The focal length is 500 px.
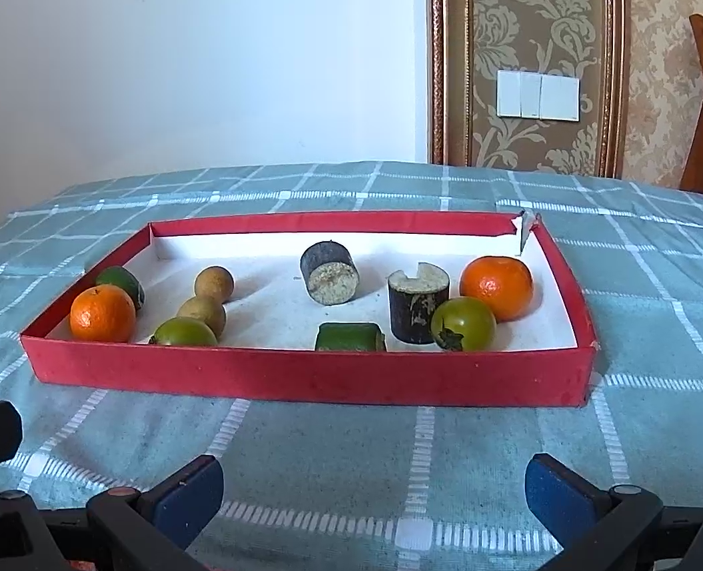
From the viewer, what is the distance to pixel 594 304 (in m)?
0.316

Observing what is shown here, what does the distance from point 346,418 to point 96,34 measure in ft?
3.137

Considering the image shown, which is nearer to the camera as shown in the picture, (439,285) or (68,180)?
(439,285)

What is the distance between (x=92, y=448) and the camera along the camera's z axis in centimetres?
21.0

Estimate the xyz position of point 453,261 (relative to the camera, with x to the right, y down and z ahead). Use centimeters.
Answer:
(7.6, -1.9, 36.9)

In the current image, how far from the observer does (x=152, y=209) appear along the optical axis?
574mm

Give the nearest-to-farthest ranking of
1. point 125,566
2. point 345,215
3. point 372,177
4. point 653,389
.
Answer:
point 125,566
point 653,389
point 345,215
point 372,177

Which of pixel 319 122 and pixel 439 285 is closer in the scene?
pixel 439 285

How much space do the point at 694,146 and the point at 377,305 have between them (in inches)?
40.69

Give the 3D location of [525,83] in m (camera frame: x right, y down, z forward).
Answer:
(0.317, -0.386, 0.841)

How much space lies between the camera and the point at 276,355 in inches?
8.68

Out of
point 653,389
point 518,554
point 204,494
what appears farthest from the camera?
point 653,389

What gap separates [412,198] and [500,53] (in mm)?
484

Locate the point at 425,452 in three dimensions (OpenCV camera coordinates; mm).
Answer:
(31, 71, 202)

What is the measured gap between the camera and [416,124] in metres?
0.937

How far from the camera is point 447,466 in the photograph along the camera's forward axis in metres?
0.194

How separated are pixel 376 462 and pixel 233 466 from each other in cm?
6.2

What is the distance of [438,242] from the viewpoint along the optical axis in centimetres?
38.2

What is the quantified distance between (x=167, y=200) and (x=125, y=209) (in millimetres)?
57

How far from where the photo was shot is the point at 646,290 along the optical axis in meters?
0.332

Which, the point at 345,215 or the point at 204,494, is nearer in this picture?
the point at 204,494

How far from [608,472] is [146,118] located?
0.971 m

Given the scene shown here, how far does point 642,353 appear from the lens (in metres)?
0.260
